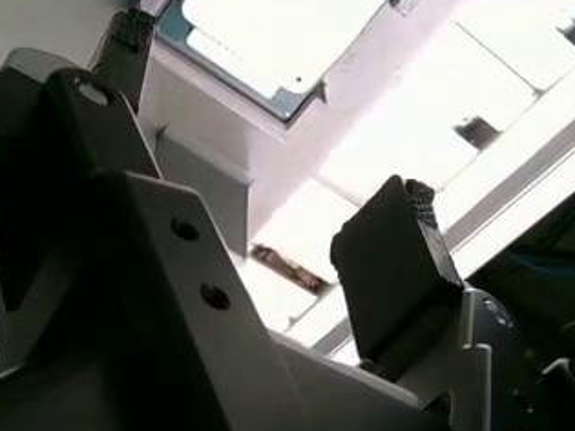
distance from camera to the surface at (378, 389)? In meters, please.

Approximately 0.098 meters.

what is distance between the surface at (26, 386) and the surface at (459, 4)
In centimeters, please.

Around 17.5 centimeters, point to point.

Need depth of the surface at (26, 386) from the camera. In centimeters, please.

Roughly 6.9 centimeters from the viewpoint.

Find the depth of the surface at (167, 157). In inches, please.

8.7 inches.

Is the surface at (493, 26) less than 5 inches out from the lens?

no

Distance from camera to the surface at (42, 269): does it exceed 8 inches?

no

